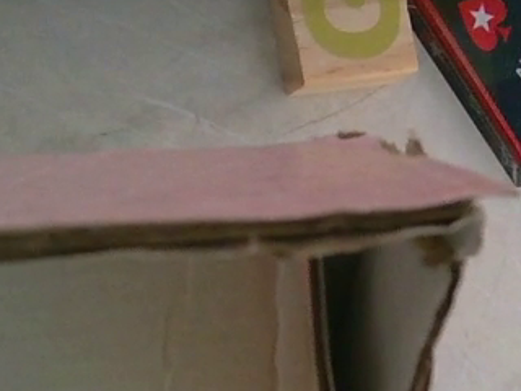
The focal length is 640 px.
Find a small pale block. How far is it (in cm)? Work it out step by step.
Position in the image: (341, 0)
Endpoints: (276, 25), (405, 9)
Size in pixels = sqrt((405 - 276)**2 + (25 - 9)**2) = 130 px
Real size ~ 3.1 cm
Distance = focal length * real size / size in pixels = 640 * 3.1 / 130 = 15.3 cm
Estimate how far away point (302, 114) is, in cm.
15.8
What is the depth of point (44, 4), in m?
0.134
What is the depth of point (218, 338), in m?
0.137
